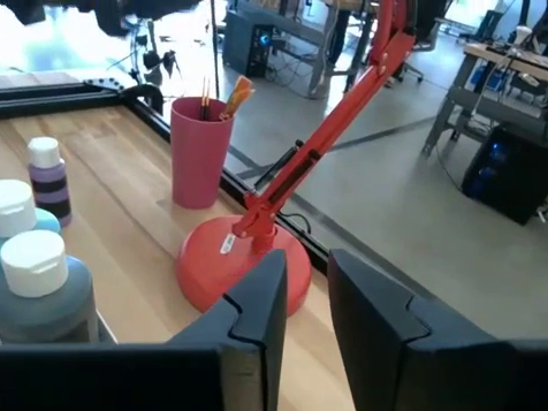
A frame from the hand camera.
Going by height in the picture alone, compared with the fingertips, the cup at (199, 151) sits higher.
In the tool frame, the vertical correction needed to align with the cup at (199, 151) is 4.4 cm down.
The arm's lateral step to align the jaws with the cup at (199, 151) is 10.7 cm left.
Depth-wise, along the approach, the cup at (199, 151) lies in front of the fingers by 34.6 cm.
